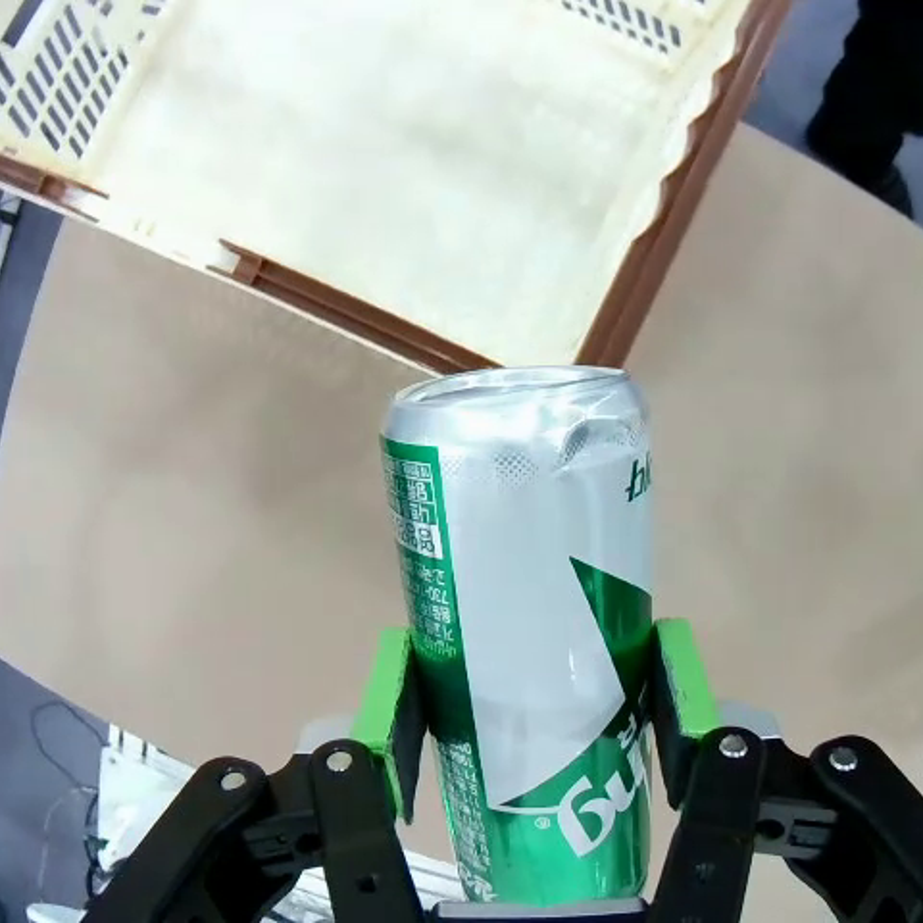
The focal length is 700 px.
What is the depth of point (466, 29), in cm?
40.5
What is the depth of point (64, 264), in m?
0.412
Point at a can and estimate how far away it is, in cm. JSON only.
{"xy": [520, 472], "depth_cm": 11.3}
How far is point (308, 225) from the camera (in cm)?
42.0
